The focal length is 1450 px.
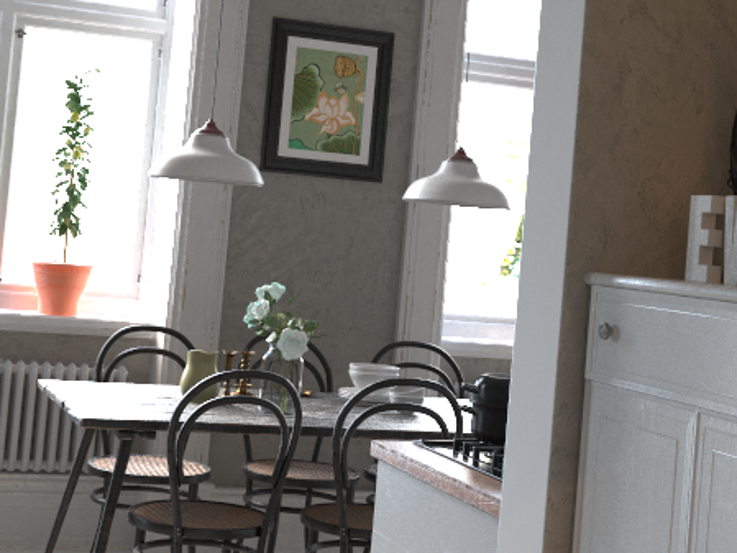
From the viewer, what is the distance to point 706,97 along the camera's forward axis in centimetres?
254

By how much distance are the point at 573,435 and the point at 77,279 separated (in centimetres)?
355

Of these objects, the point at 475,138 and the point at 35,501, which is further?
the point at 475,138

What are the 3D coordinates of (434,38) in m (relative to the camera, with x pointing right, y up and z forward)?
(0.27, 0.98, 5.95)

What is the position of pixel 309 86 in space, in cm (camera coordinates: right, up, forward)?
(-24, 77, 580)

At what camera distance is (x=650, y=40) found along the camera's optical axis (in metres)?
2.49

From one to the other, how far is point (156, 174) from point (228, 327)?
4.12 feet

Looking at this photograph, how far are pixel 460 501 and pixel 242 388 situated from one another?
2.22 metres

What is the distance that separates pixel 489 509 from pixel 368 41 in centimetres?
341

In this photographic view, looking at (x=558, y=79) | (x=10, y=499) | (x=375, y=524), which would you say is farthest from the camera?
(x=10, y=499)

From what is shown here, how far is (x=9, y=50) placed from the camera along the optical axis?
5.75 metres

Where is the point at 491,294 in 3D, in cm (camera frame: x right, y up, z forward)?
(88, -12, 1050)

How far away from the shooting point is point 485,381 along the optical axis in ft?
10.6

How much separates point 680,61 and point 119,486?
2.50 metres

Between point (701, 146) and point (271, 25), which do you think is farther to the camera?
point (271, 25)

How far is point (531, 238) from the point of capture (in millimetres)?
2587

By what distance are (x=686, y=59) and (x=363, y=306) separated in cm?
351

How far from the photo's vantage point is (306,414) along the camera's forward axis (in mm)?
4752

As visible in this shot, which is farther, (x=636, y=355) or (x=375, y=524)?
(x=375, y=524)

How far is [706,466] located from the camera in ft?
6.95

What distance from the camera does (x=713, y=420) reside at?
211cm

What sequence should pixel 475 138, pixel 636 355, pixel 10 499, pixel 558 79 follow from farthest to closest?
pixel 475 138
pixel 10 499
pixel 558 79
pixel 636 355

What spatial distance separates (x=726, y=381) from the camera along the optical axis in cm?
208
